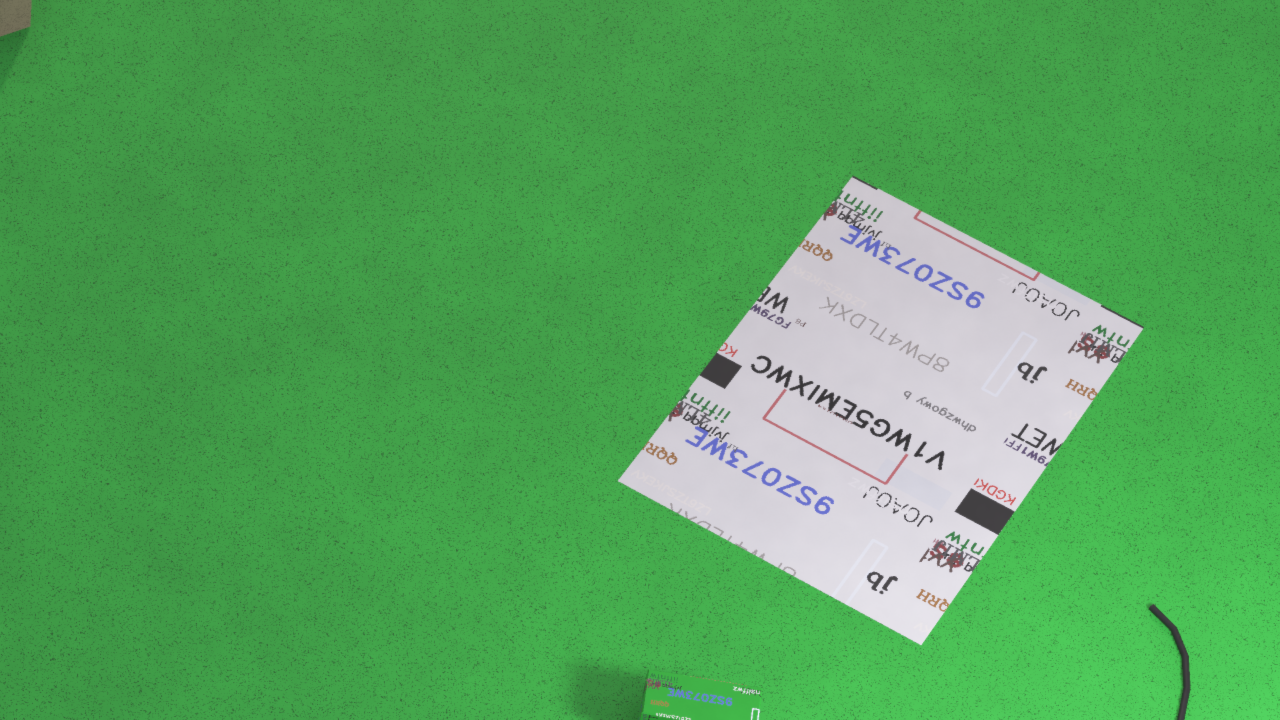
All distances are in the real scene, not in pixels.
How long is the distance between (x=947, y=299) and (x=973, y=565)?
0.205 m

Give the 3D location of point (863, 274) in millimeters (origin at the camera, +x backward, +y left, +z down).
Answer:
(-3396, -140, -53)

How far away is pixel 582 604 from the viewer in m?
3.213

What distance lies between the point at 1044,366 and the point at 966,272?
0.085 meters

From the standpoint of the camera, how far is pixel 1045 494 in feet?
10.845

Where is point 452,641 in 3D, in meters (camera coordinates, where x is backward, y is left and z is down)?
(-3.185, 0.110, 0.165)

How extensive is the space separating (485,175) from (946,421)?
0.333 meters

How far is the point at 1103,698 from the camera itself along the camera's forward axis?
3.216 metres

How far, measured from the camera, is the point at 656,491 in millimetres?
3271

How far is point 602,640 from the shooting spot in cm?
319.8

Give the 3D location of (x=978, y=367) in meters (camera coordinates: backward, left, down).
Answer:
(-3.361, -0.209, 0.005)

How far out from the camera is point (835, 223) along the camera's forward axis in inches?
134.63

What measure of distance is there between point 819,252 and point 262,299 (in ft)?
1.159

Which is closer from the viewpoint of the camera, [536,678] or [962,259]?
[536,678]

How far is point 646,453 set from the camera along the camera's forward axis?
3288 mm

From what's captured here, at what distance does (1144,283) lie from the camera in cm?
342.0

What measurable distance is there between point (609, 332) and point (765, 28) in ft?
0.921

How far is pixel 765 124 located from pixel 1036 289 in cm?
20.7

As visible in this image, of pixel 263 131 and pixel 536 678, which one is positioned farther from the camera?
pixel 263 131

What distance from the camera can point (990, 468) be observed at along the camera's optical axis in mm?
3313
